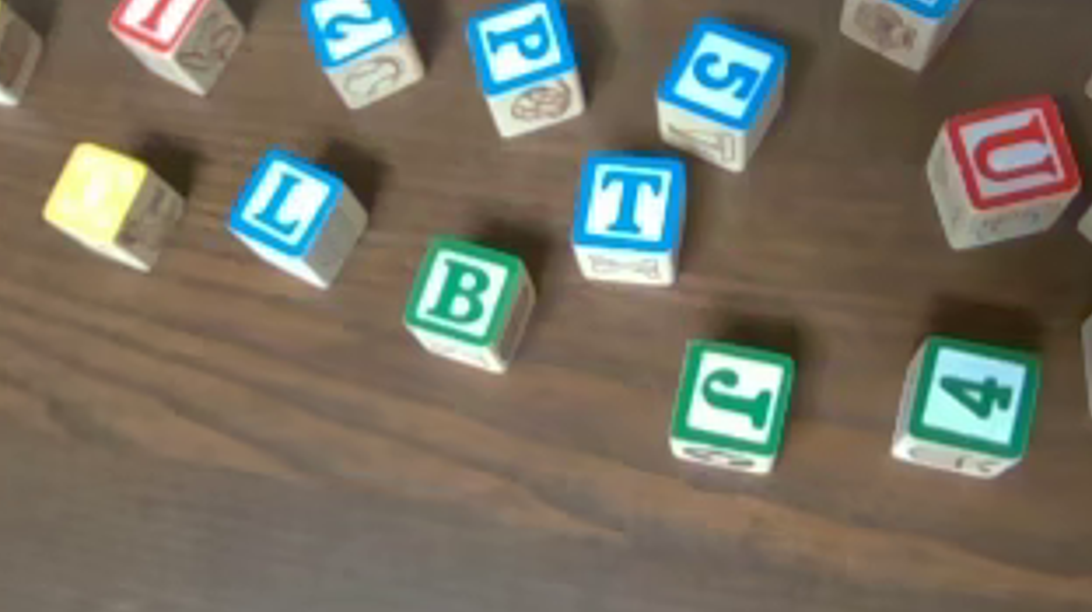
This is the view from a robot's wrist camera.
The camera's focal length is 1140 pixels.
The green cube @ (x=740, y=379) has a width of 0.031 metres.
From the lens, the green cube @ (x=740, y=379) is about 0.320 metres away.
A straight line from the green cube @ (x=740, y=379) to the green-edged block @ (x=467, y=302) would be 0.083 metres long.
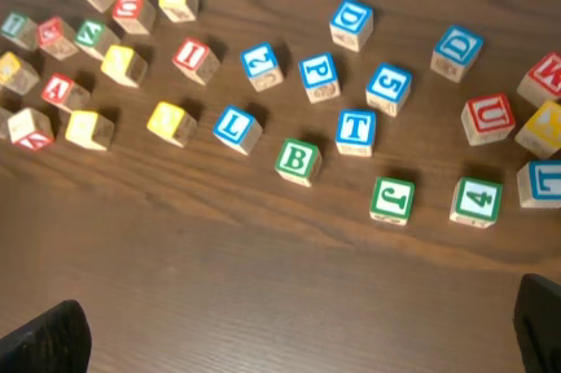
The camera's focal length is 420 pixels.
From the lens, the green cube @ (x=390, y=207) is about 0.330 metres away.
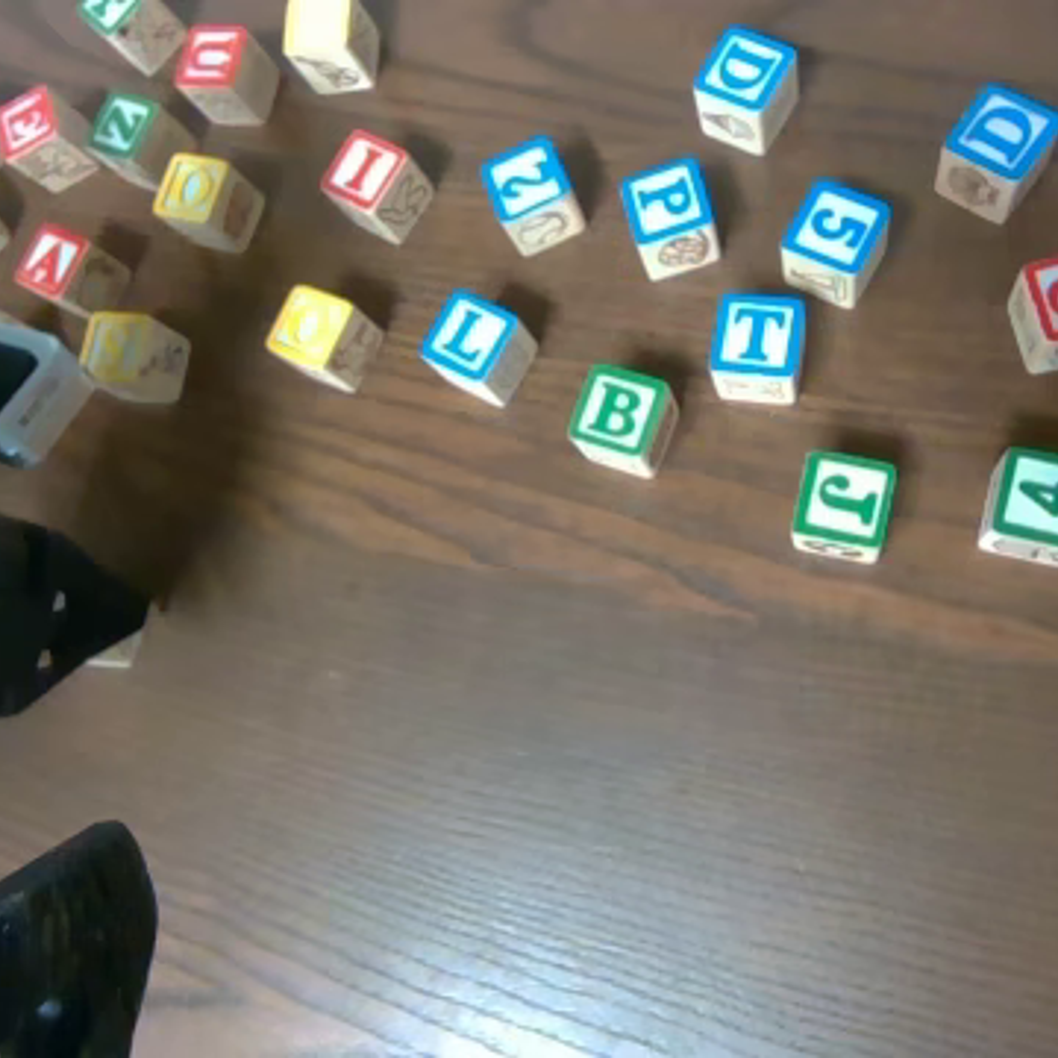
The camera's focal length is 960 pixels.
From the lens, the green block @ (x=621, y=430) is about 0.342 metres away.
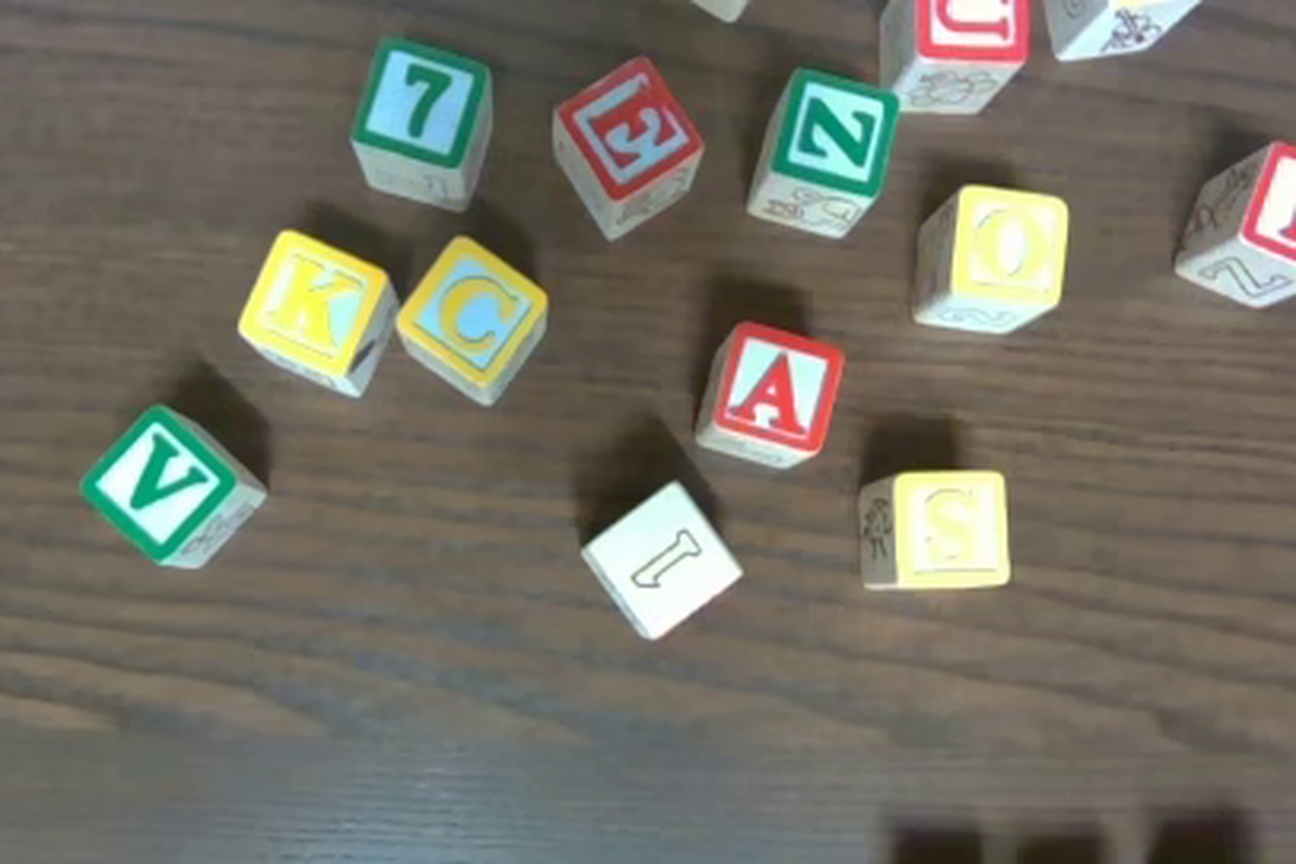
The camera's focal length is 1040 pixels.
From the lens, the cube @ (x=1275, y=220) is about 0.274 metres away.
